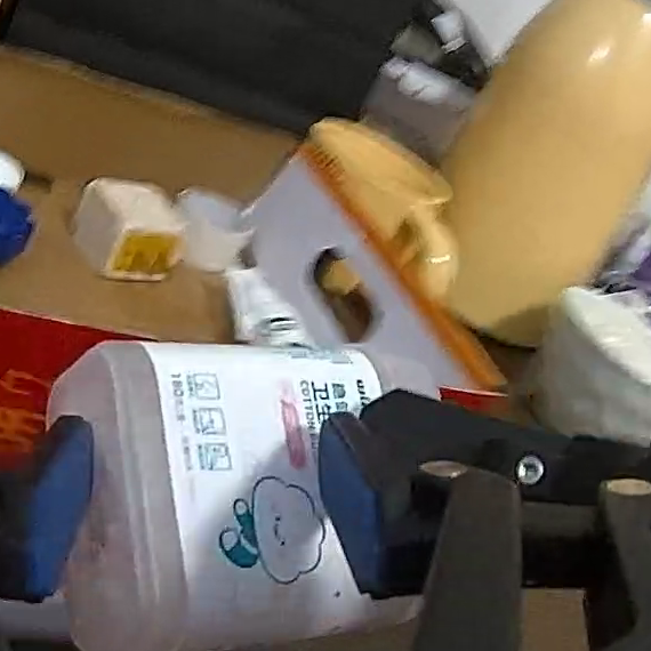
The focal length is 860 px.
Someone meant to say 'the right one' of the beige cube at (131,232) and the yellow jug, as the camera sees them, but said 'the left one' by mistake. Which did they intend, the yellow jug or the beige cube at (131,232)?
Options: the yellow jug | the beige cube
the yellow jug
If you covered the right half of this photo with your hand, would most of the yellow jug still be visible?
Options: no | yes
no
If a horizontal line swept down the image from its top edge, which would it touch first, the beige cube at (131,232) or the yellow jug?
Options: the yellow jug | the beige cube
the yellow jug
